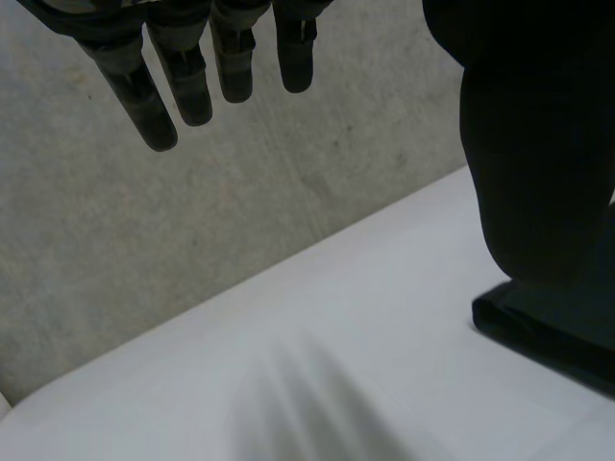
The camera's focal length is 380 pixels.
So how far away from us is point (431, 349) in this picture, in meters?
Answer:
about 0.280 meters
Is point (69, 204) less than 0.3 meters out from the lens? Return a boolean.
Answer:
false
